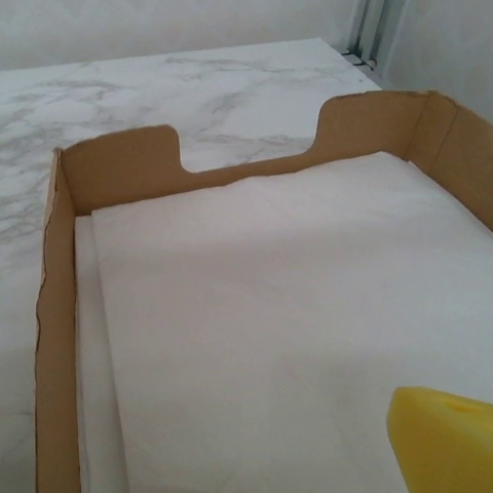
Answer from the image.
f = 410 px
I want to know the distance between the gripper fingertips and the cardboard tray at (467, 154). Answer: 20.4cm
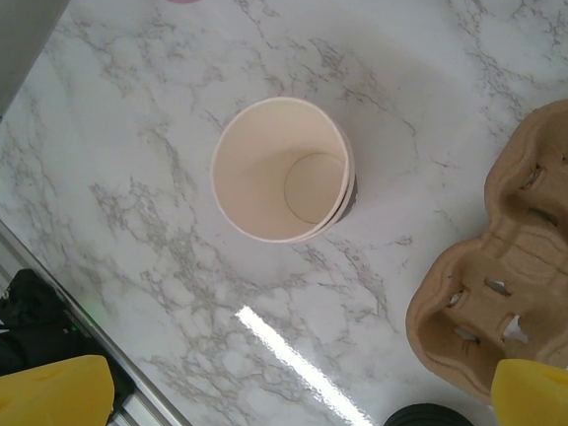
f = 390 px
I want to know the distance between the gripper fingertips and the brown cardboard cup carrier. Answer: 26.1cm
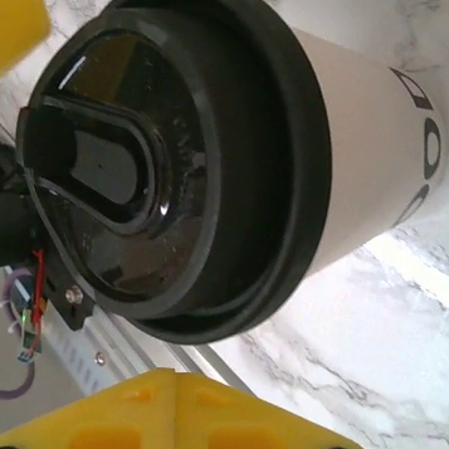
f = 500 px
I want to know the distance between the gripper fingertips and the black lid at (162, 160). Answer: 4.7cm
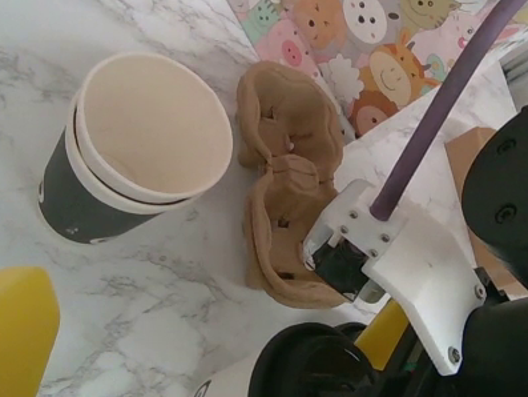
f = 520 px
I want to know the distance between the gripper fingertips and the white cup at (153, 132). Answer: 26.3cm
